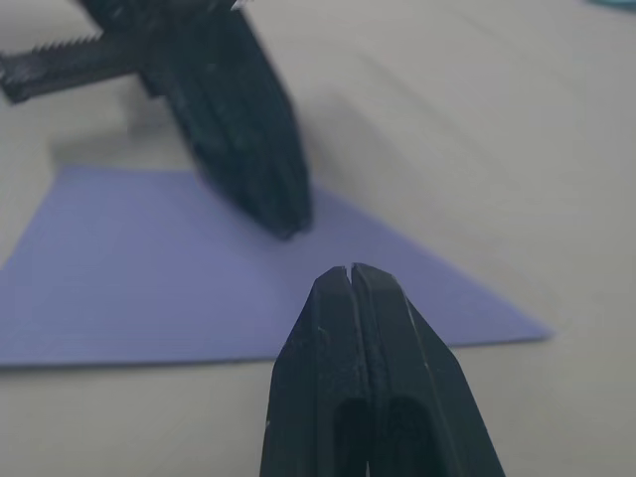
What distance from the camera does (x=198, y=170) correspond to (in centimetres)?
13.2

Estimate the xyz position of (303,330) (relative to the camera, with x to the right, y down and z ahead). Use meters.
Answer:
(-0.003, 0.017, 0.069)

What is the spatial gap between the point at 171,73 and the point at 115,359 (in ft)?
0.265

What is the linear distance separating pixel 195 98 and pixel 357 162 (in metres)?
0.062

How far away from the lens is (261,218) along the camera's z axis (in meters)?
0.116

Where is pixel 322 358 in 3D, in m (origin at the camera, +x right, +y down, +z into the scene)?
(0.001, 0.019, 0.061)

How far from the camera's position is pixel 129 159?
0.132 m

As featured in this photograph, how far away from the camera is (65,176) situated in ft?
0.410

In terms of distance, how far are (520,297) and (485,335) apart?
1.9 cm

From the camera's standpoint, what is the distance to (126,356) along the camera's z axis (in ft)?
0.292

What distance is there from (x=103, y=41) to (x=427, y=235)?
11.6cm

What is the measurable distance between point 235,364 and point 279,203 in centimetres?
4.8

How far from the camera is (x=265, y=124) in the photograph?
0.373 feet

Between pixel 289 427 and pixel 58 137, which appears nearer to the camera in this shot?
pixel 289 427

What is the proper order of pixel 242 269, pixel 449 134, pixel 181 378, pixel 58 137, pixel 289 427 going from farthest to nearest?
pixel 449 134 > pixel 58 137 > pixel 242 269 > pixel 181 378 > pixel 289 427

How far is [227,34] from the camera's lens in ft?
0.379

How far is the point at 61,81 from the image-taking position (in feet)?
0.373

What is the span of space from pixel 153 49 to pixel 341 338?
10.4cm

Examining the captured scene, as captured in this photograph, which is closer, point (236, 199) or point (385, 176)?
point (236, 199)

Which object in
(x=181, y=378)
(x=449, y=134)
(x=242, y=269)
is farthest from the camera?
(x=449, y=134)

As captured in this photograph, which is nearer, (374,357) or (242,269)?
(374,357)

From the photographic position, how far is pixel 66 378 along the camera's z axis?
0.085 meters

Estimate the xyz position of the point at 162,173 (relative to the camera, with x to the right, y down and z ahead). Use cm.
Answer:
(-5.2, -2.1, 13.0)
